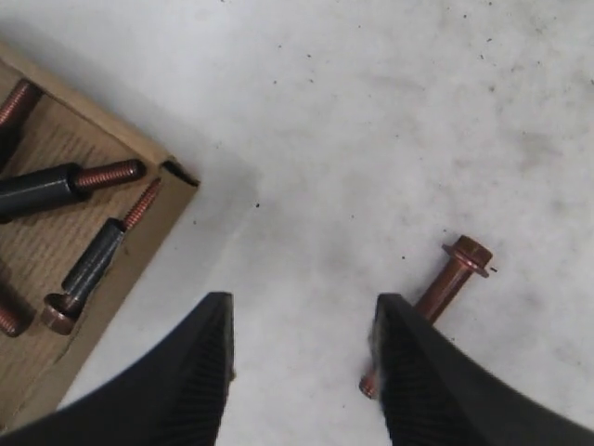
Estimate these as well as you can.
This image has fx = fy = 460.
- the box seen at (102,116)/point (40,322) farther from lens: point (40,322)
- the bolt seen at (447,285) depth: 18.2 centimetres
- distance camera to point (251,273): 20.2 centimetres
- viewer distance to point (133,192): 21.0 centimetres
